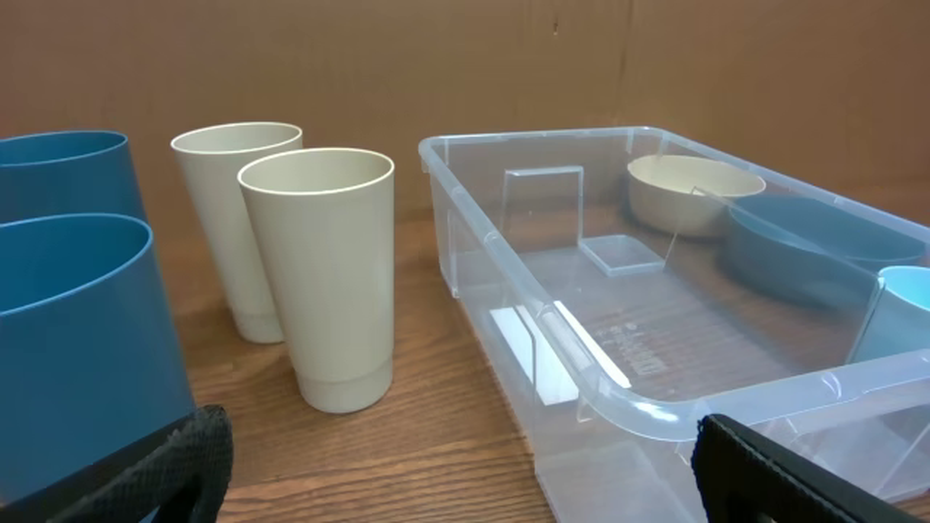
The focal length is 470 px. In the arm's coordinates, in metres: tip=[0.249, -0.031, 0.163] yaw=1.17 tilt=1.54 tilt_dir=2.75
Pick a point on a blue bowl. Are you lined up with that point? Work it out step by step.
Blue bowl: pixel (805, 252)
Spot straight below the gripper: below the image
Offset right in the image ≈ 0.268 m
Offset up in the image ≈ 0.262 m
Image right, in the arm's axes = (cos(yaw), sin(yaw)) = (cos(1.17), sin(1.17)) = (0.390, 0.921)
Image up, in the arm's axes = (-sin(yaw), cos(yaw)) = (-0.921, 0.390)
Move = offset right × image right + offset up × image up = 0.268 × (0.390, 0.921) + 0.262 × (-0.921, 0.390) = (-0.137, 0.349) m
New position = tip + move = (0.249, -0.031) + (-0.137, 0.349) = (0.112, 0.318) m
Length of the move = √((-0.137)² + 0.349²) = 0.375 m
Lined up (within 0.02 m)? 0.375 ≥ 0.02, so no
